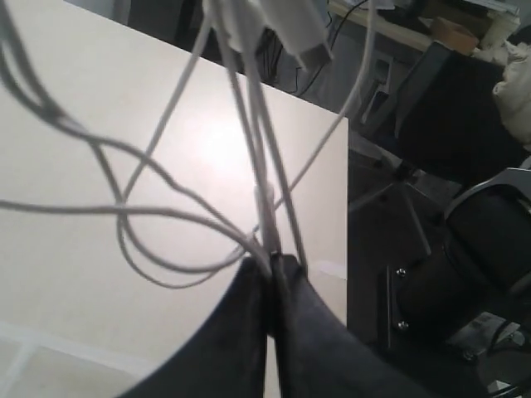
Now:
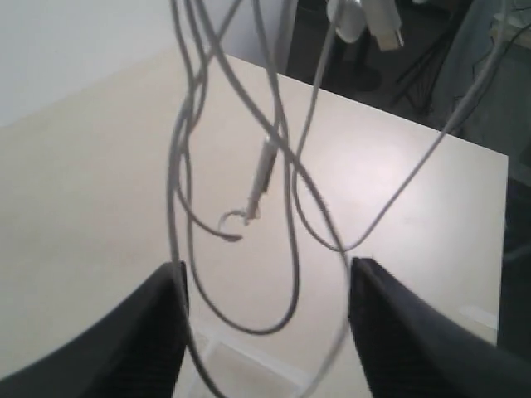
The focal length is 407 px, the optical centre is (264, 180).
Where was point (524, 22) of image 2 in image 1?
[356, 1]
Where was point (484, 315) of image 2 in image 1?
[336, 267]
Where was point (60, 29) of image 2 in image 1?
out of view
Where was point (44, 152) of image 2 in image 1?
out of view
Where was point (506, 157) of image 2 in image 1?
[346, 119]
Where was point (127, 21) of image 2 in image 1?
out of view
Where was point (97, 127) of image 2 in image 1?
out of view
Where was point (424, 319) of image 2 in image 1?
on the gripper
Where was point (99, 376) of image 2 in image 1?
on the gripper
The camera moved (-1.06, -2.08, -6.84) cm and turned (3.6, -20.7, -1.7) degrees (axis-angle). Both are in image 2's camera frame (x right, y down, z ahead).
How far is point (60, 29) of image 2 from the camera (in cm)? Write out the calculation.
Same point in image 1: out of view, so can't triangulate
Depth by eye ≈ 64.2 cm
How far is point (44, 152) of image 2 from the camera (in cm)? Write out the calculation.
Same point in image 1: out of view, so can't triangulate
Depth by eye ≈ 59.8 cm
